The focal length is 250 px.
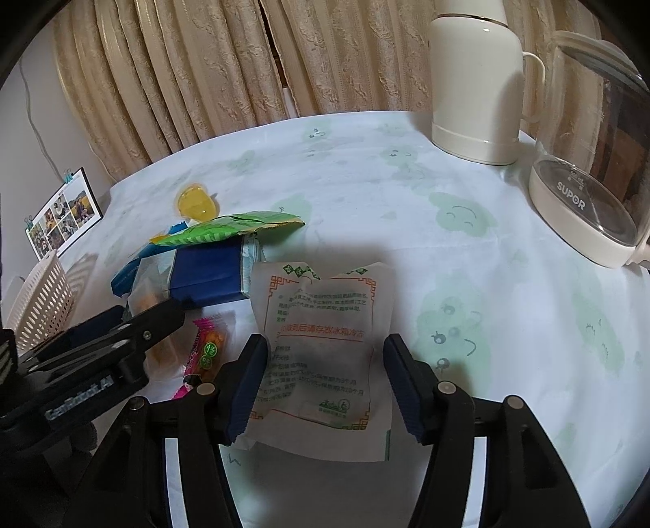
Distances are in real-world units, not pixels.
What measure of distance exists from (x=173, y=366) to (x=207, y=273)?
6.6cm

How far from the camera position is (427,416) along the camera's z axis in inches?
2.52

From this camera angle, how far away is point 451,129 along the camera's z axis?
0.744ft

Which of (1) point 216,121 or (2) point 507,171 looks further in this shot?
(1) point 216,121

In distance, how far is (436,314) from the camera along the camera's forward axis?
5.08 inches

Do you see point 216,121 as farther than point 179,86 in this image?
Yes

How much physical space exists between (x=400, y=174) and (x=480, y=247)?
11.8 cm

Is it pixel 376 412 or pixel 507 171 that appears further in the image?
pixel 507 171

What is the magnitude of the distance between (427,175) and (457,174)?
34 mm

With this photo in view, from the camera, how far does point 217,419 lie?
6.3cm

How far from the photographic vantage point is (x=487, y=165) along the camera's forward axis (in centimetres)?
22.1

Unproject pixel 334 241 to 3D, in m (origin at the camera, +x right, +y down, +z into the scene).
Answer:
(0.008, -0.025, 0.181)

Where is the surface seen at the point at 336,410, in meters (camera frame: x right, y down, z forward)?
(0.006, 0.061, 0.101)

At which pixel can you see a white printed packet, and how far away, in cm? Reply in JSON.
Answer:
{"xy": [325, 345], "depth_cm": 11.0}

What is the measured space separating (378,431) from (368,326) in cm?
5.0

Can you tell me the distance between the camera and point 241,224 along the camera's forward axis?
5.80 inches

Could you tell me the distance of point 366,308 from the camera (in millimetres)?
116

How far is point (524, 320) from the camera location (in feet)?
0.361
